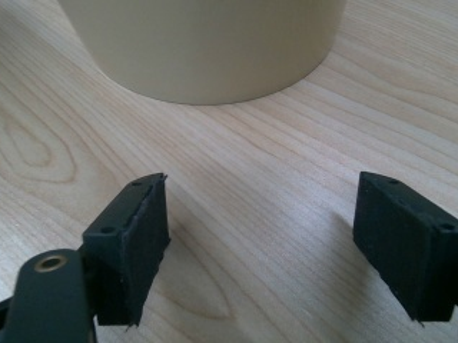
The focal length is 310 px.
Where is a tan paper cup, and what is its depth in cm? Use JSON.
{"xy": [191, 52], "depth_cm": 11.2}
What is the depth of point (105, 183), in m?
0.116
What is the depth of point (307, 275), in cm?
9.9
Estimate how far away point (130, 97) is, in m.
0.138
